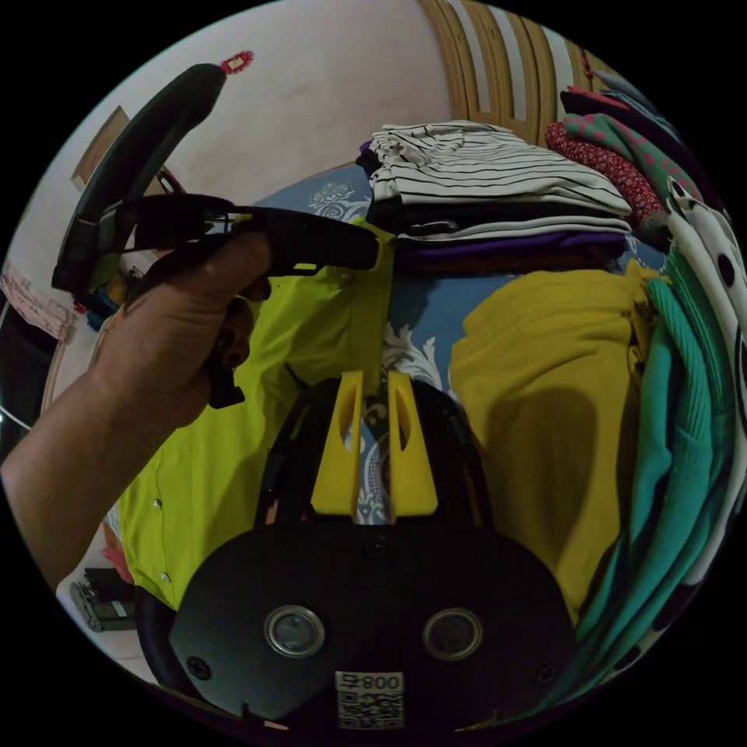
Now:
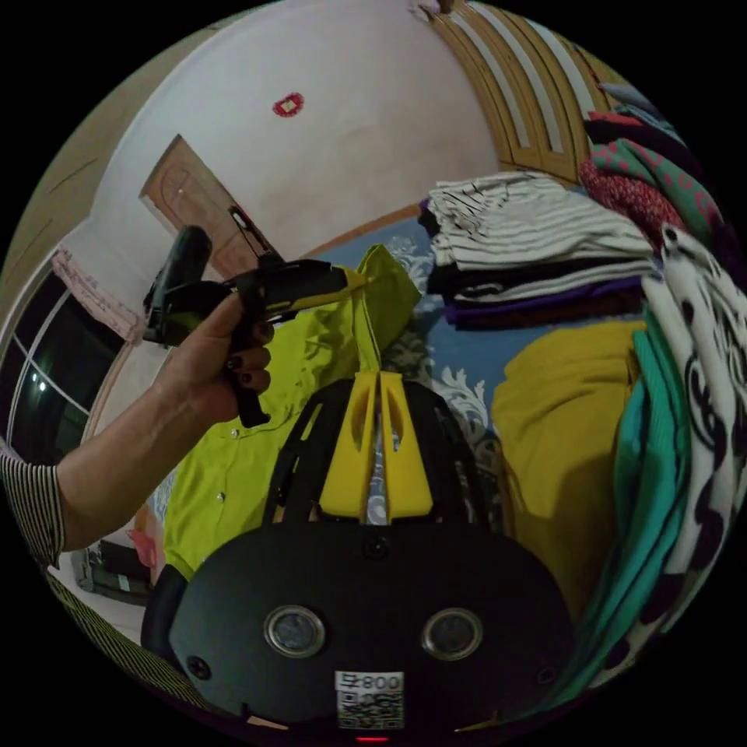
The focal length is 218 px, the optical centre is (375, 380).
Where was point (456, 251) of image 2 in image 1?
[400, 183]
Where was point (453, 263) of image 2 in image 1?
[395, 196]
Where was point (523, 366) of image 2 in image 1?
[490, 318]
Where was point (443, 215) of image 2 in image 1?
[386, 151]
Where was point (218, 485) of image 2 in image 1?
[152, 490]
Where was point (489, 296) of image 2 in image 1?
[439, 235]
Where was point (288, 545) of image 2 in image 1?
on the gripper
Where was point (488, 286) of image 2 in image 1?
[439, 223]
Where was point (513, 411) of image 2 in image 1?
[481, 377]
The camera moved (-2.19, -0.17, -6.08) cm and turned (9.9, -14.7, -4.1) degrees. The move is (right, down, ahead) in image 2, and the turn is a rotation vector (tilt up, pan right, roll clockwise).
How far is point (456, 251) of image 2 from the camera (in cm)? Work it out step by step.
Same point in image 1: (400, 183)
Lens distortion: too large to triangulate
Depth ≈ 25.7 cm
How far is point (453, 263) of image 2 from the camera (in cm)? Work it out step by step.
Same point in image 1: (395, 196)
Lens distortion: too large to triangulate
Depth ≈ 26.8 cm
